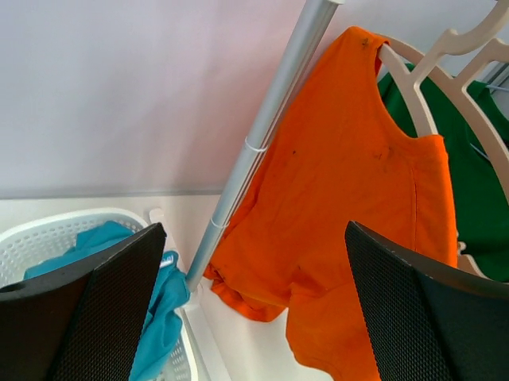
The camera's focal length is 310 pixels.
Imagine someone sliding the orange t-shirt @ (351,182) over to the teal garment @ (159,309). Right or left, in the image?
Left
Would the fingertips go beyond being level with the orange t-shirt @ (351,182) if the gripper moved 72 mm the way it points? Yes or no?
No
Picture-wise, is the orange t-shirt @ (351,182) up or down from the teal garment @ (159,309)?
Up
